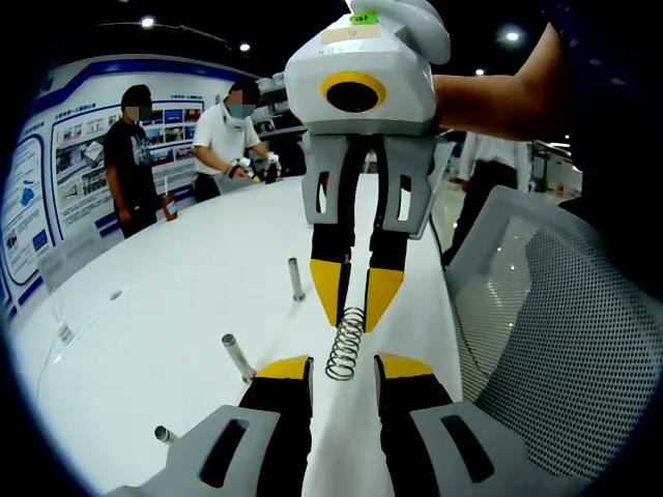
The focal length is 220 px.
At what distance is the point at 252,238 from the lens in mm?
484

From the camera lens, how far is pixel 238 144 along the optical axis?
121.5cm

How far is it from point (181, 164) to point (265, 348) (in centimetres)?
260.7

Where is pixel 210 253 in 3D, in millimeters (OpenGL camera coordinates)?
(-284, 3, -428)

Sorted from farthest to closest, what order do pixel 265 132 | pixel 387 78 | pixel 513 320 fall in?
pixel 265 132, pixel 513 320, pixel 387 78

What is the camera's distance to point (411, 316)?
0.240m

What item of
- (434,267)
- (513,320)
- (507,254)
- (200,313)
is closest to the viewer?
(513,320)

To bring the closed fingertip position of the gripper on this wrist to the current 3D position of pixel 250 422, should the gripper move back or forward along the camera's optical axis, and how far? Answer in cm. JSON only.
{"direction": "back", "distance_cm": 6.7}

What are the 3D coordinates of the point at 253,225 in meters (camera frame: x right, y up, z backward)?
(-0.241, 0.082, -0.579)

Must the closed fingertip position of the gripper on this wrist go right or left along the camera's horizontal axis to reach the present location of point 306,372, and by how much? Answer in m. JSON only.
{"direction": "left", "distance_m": 0.018}

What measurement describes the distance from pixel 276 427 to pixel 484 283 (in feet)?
0.875

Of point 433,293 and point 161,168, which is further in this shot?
point 161,168

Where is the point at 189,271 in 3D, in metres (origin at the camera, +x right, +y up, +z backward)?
(-0.294, -0.034, -0.356)

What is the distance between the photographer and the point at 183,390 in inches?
5.67

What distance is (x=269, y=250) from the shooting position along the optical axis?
0.422 metres

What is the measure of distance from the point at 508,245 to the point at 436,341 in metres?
0.144

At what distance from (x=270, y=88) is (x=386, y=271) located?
2.751 meters

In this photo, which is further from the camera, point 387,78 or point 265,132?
point 265,132

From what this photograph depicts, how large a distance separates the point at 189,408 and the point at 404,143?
0.894ft

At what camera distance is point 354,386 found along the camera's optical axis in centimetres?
16.5

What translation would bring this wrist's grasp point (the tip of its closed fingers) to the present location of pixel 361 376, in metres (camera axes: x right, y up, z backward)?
(0.016, -0.051, -0.060)

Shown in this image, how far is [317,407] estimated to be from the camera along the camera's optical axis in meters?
0.148

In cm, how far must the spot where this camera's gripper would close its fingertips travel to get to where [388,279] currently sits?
5.1

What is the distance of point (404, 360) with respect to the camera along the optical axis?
9.3 cm

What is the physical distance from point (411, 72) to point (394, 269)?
0.333ft

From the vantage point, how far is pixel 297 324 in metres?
0.240

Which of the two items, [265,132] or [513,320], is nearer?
[513,320]
